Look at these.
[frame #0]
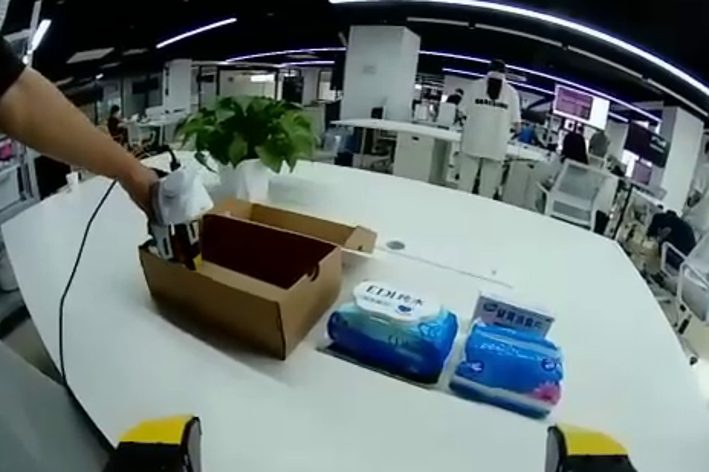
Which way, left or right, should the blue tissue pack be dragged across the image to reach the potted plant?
left
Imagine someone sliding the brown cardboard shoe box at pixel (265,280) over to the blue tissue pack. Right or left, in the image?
right
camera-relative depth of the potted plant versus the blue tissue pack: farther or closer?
farther
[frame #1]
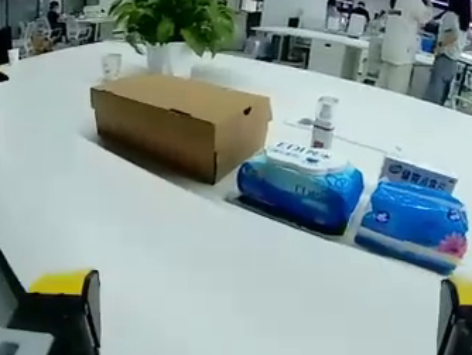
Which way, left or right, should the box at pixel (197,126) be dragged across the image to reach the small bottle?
right
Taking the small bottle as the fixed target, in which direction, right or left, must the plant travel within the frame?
right
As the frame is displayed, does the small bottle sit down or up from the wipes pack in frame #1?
up
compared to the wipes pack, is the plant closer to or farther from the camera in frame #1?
farther
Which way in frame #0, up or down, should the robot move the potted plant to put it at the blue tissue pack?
down
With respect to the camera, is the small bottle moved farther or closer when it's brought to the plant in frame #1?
farther
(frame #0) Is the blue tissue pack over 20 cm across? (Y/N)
N
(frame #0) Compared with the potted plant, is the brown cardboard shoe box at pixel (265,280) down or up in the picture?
down
